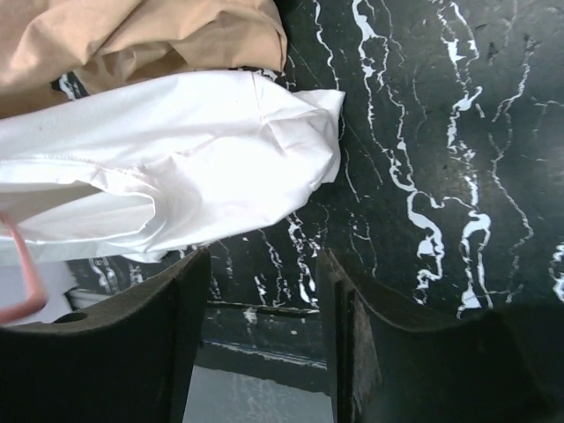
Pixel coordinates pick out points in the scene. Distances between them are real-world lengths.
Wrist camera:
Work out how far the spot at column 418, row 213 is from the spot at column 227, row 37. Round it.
They're about 9 inches apart.
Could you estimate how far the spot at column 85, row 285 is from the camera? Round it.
The camera is 28 inches from the spot at column 85, row 285.
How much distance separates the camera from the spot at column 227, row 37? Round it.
About 13 inches from the camera.
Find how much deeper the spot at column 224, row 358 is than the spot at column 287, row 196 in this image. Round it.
Something like 11 inches.
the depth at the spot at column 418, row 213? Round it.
Somewhere near 12 inches.
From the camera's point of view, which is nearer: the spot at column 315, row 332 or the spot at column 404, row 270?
The spot at column 404, row 270 is the nearer one.
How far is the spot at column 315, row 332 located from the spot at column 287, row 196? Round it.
Straight line: 9 inches.
